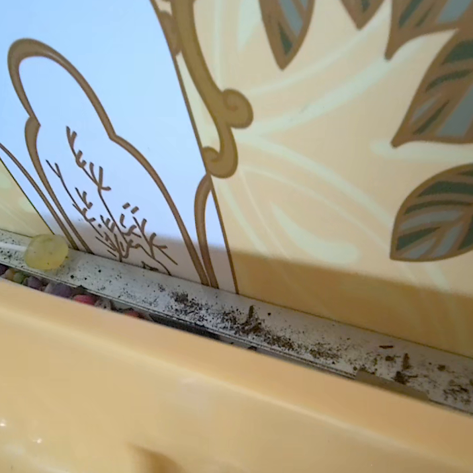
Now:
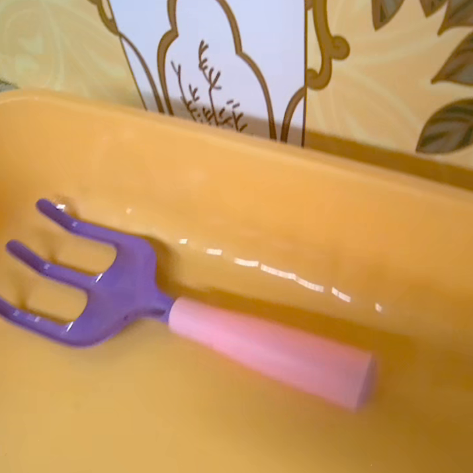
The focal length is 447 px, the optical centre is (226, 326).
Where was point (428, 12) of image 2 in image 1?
[360, 19]
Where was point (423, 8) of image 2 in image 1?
[350, 14]
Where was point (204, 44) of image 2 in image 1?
[71, 131]
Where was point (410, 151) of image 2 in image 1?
[382, 261]
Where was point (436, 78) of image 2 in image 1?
[399, 137]
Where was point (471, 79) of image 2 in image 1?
[463, 130]
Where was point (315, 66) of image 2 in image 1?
[211, 142]
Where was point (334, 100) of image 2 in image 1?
[253, 192]
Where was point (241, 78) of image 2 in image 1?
[128, 171]
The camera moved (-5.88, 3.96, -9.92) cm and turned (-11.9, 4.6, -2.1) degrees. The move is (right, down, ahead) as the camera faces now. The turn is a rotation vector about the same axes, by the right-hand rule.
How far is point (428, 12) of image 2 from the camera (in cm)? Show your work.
Same point in image 1: (360, 19)
Lens distortion: small, but non-square pixels can throw off triangulation
Depth by eye ≈ 18.6 cm
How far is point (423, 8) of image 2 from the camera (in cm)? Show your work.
Same point in image 1: (350, 14)
Lens distortion: small, but non-square pixels can throw off triangulation
Depth by eye ≈ 18.6 cm
